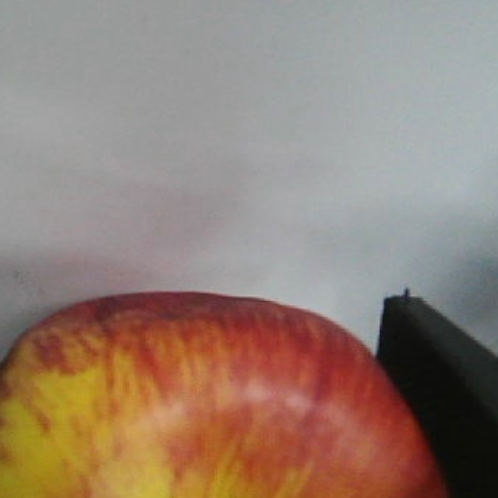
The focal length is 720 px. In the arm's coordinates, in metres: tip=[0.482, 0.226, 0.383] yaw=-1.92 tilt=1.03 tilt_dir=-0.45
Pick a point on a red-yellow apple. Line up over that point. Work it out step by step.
Red-yellow apple: pixel (187, 428)
Where the gripper would land: (176, 349)
Error right in the image ≈ -0.004 m
Error up in the image ≈ -0.022 m
Image right, in the arm's axes = (cos(yaw), sin(yaw)) = (cos(-1.92), sin(-1.92)) = (-0.342, -0.940)
Image up, in the arm's axes = (-sin(yaw), cos(yaw)) = (0.940, -0.342)
Move = error right * image right + error up * image up = -0.004 * (-0.342, -0.940) + (-0.022) * (0.940, -0.342) = (-0.019, 0.011) m
Target = tip + move = (0.482, 0.226) + (-0.019, 0.011) = (0.463, 0.237) m
Length of the move = sqrt((-0.019)^2 + 0.011^2) = 0.022 m
Lined up before moving (within 0.02 m)? 0.022 >= 0.02, so no
